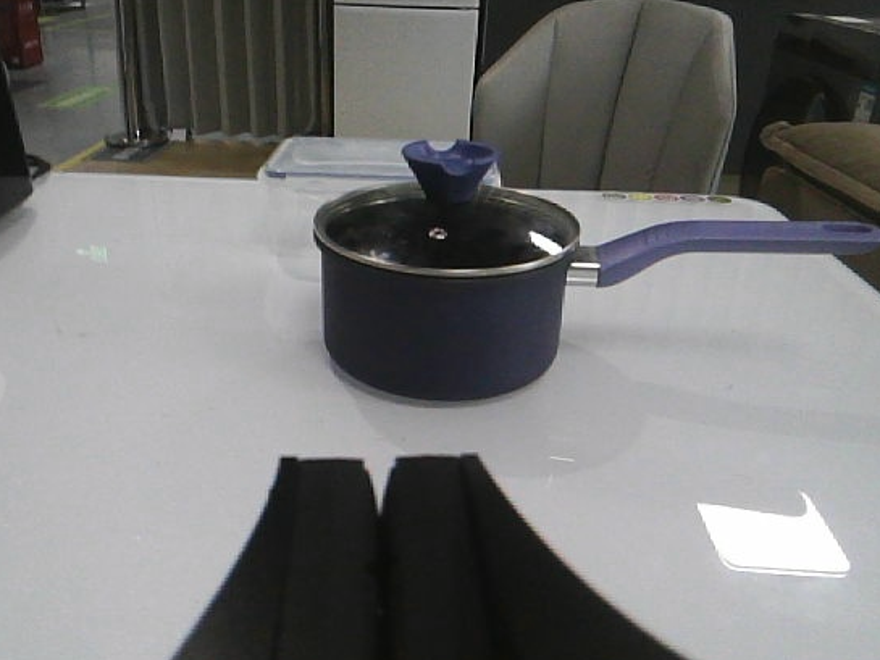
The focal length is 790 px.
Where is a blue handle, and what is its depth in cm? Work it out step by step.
Position in the image: (636, 250)
Edges: (598, 259), (868, 224)
Size in pixels = sqrt((868 - 598)^2 + (259 - 224)^2) = 272 px
Actual size ≈ 16.5 cm
Distance = focal length * actual size / size in pixels = 790 * 16.5 / 272 = 47.9 cm
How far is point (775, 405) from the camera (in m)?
0.502
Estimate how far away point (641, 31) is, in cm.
152.9
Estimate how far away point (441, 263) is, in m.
0.464
